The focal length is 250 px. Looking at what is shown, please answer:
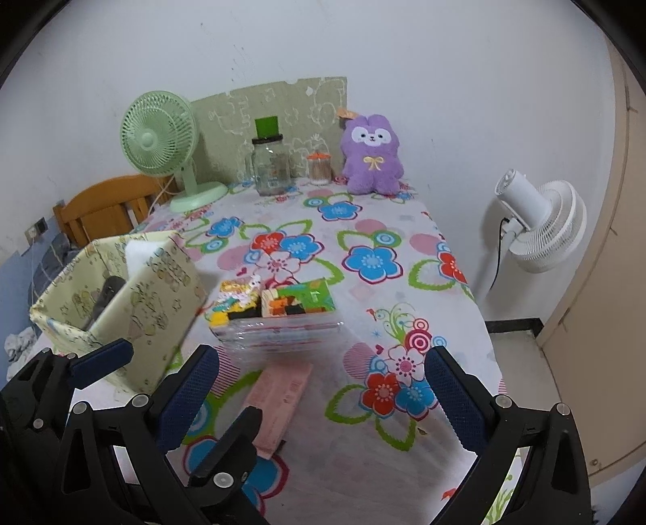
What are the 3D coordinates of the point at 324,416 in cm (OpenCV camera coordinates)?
(0.3, 11.2, 17.7)

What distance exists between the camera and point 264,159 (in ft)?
1.66

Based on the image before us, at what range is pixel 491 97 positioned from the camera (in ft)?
1.41

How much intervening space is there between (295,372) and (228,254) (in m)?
0.24

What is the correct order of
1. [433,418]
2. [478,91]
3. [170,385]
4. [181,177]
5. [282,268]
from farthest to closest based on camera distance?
[181,177] > [478,91] > [282,268] > [433,418] > [170,385]

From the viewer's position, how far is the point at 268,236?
1.333 feet

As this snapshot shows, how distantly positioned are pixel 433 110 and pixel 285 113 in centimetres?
39.4

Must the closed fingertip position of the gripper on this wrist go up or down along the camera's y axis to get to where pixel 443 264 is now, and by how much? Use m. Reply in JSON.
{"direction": "up", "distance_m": 0.054}

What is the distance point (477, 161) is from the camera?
1.843ft

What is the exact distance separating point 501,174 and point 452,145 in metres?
0.19

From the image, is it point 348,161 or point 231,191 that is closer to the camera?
point 348,161

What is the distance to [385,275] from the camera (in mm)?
308

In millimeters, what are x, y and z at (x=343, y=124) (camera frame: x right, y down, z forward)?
(59, -396, 562)

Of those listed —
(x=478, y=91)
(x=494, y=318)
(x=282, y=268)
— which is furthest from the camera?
(x=494, y=318)

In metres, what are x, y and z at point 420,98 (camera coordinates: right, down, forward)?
(0.258, -0.462, 0.485)

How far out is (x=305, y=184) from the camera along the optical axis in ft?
2.00

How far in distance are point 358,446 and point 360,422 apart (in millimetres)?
21

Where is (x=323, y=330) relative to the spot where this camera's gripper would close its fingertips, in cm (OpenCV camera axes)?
(0.1, 1.0, 8.3)

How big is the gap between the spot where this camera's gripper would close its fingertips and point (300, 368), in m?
0.09

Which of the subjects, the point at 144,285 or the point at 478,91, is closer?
the point at 144,285

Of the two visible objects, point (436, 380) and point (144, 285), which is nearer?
point (436, 380)

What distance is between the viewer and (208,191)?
0.58 m

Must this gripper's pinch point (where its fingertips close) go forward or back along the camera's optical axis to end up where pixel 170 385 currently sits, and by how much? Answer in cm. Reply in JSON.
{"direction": "back", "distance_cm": 5.3}

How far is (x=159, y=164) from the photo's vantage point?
44.2 centimetres

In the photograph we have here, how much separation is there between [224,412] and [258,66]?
732 millimetres

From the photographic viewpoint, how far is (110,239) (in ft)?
0.82

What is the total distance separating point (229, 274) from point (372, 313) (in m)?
0.20
